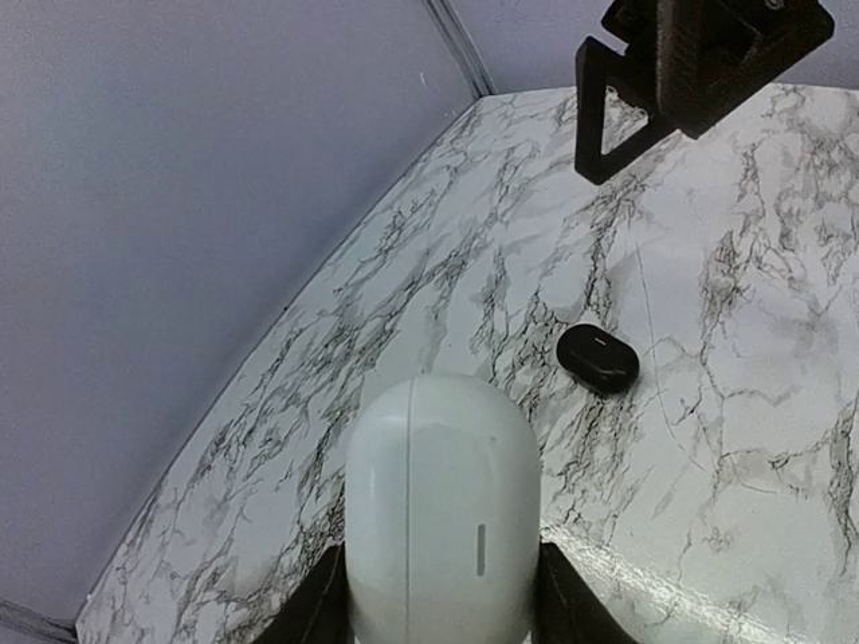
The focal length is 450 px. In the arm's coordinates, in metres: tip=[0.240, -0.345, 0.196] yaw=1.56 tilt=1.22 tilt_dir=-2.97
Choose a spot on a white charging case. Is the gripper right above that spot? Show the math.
White charging case: pixel (443, 462)
Going straight down, the gripper lands at: (442, 566)
Error right in the image ≈ 0.014 m
Error up in the image ≈ 0.012 m
Image right, in the arm's axes = (cos(yaw), sin(yaw)) = (cos(1.56), sin(1.56)) = (0.011, 1.000)
Image up, in the arm's axes = (-sin(yaw), cos(yaw)) = (-1.000, 0.011)
Move = error right · image right + error up · image up = 0.014 · (0.011, 1.000) + 0.012 · (-1.000, 0.011) = (-0.012, 0.014) m
Goal = tip + move = (0.240, -0.345) + (-0.012, 0.014) = (0.228, -0.331) m
Length of the move = √((-0.012)² + 0.014²) = 0.018 m
Lined up (within 0.02 m)? 0.018 < 0.02, so yes
